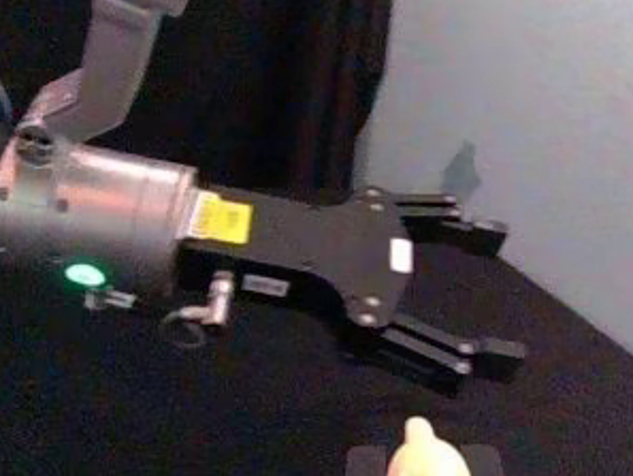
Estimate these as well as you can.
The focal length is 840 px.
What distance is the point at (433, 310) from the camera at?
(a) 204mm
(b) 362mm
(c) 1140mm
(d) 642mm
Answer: d
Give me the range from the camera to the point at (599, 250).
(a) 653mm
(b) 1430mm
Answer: a
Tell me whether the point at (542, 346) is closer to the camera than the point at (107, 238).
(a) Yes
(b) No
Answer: b
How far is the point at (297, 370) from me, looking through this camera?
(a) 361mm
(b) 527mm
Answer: b
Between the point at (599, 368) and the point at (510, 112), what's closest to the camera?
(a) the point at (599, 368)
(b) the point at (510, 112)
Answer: a
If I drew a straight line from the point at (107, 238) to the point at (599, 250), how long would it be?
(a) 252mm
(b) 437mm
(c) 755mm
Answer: b
